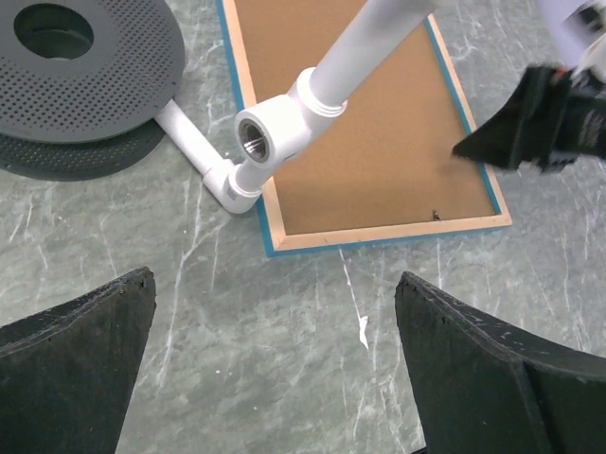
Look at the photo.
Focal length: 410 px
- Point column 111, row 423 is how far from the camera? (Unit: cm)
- 11.1 centimeters
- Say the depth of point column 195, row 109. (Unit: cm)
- 41.6 centimeters
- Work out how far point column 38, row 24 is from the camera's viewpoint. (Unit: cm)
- 32.5 centimeters
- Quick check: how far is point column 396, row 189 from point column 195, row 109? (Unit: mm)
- 241 millimeters
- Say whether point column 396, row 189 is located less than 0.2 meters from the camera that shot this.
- no
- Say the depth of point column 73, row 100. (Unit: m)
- 0.298 meters
